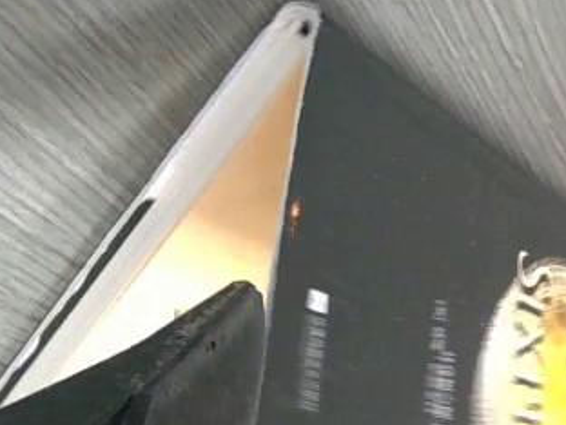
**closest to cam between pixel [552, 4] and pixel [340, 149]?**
Pixel [340, 149].

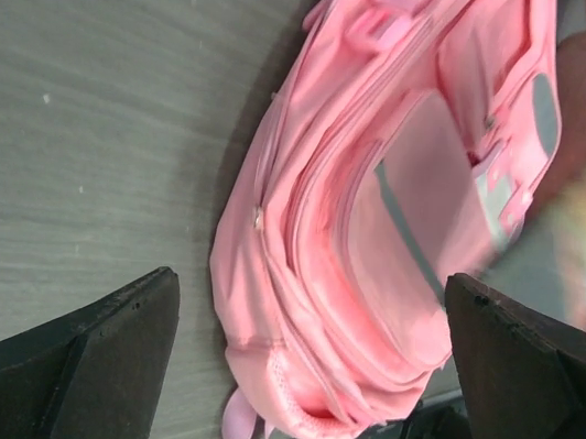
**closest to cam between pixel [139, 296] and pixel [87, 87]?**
Pixel [139, 296].

